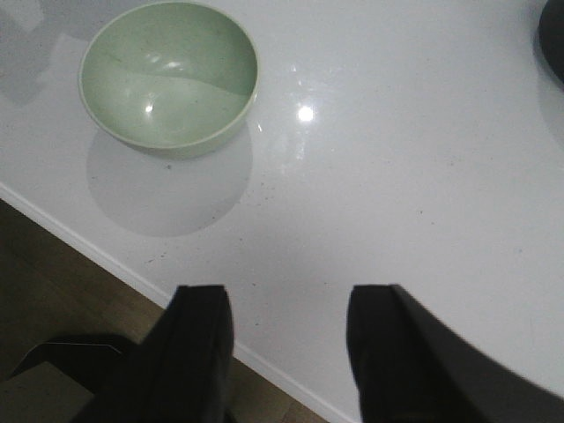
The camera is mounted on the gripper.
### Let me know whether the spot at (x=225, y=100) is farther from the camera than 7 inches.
yes

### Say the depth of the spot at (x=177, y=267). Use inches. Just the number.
13.0

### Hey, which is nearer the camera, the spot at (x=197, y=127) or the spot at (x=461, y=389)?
spot at (x=461, y=389)

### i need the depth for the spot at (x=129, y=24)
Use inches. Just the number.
13.6

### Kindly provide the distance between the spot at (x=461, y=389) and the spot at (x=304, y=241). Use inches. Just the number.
10.7

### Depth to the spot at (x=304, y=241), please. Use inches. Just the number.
13.5

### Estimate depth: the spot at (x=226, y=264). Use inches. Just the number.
13.1

